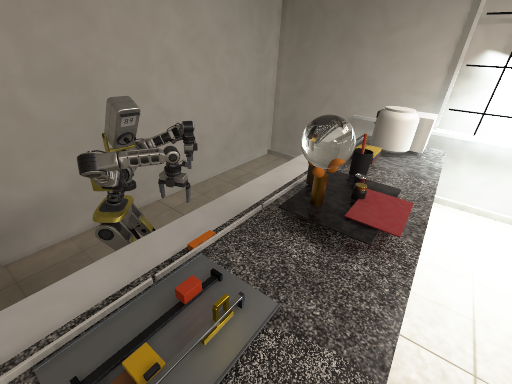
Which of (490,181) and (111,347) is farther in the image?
(490,181)

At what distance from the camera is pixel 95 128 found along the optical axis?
2.43m

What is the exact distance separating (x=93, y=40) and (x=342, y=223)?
251.7cm

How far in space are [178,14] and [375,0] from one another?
8.228 feet

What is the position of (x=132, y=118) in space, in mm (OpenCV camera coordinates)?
(-601, -358, 1243)

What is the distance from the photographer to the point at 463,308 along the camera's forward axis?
6.729 feet

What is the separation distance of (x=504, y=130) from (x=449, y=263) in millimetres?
1822

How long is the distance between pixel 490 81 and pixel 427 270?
233.8 centimetres

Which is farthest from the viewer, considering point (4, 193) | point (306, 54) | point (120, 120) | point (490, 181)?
point (306, 54)

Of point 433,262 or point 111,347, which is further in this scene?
point 433,262

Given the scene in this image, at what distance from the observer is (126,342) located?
0.77 m

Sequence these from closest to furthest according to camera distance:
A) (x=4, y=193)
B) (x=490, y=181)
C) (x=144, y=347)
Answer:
(x=144, y=347), (x=4, y=193), (x=490, y=181)

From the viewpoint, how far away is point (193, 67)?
3.08 metres

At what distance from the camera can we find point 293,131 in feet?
15.34

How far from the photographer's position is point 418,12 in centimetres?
309.4

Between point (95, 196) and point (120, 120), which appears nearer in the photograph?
point (120, 120)

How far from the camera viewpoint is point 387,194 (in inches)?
60.65

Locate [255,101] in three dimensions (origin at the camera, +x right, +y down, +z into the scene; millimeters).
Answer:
(-8, -1506, 4252)

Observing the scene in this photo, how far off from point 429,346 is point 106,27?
140.89 inches

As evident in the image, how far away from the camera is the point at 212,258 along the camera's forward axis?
111.3cm

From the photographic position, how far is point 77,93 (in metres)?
2.23

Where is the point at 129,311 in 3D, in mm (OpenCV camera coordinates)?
(-424, 400, 856)

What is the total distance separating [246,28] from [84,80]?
231.6cm
